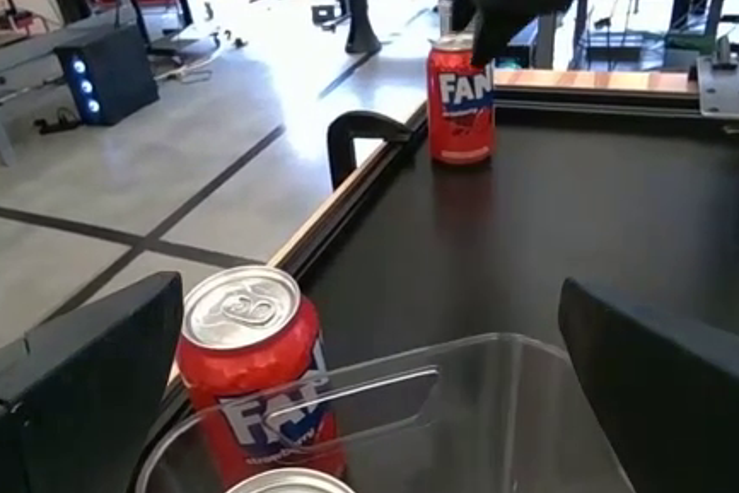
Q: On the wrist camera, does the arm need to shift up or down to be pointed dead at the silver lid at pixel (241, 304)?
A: down
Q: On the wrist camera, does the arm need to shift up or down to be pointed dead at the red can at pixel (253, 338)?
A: down
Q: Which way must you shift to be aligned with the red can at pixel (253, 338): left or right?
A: left
